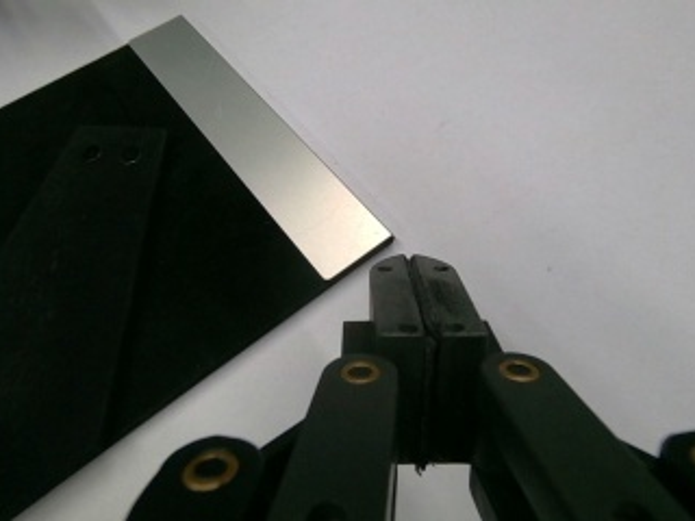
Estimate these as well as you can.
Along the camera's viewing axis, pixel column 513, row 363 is 7.1 cm out.
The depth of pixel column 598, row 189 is 17.1 cm.
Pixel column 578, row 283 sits 15.5 cm from the camera.
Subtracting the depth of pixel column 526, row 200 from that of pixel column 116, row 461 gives -3.0 cm.
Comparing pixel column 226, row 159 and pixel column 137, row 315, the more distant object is pixel column 226, row 159.
